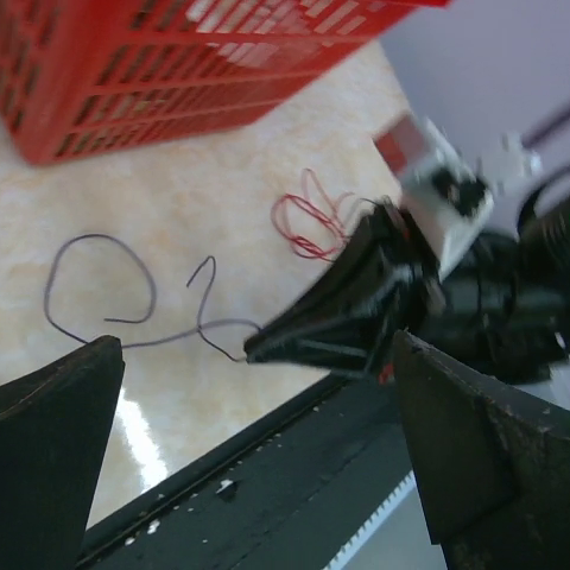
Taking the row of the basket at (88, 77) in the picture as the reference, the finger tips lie below it.
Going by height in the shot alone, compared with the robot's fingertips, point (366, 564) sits lower.
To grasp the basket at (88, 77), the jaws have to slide left.
